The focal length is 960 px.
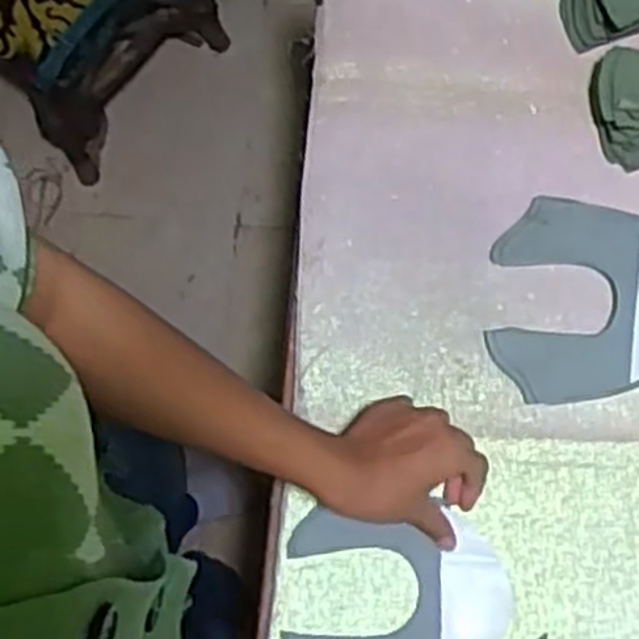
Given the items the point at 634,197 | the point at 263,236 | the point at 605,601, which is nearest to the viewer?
the point at 605,601

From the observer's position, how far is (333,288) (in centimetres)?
73.1

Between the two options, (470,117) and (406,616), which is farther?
(470,117)

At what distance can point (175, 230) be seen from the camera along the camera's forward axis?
1.611 m

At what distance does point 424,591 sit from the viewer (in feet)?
2.168

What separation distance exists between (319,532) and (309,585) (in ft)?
0.120

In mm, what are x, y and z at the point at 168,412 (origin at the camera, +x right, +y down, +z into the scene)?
(-78, 49, 515)

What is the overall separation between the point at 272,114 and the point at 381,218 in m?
0.898

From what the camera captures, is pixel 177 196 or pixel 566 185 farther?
pixel 177 196

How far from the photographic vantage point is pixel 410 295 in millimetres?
723

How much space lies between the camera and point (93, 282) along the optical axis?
0.471 m

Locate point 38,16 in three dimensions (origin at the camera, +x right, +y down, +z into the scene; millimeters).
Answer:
(-365, -397, 1281)

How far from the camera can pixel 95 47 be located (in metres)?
1.296

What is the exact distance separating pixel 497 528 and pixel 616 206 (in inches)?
10.17

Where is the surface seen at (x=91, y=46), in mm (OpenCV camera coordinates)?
(-300, -362, 1291)

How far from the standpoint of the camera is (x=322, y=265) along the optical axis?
2.421ft

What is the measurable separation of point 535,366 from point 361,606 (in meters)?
0.210

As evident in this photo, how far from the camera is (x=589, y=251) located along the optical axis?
2.311 feet

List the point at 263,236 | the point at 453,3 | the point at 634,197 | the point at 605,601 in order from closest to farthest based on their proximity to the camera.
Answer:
the point at 605,601, the point at 634,197, the point at 453,3, the point at 263,236

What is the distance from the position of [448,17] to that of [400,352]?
11.45 inches

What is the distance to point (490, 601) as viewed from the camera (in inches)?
25.47

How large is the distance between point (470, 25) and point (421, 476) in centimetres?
38.8
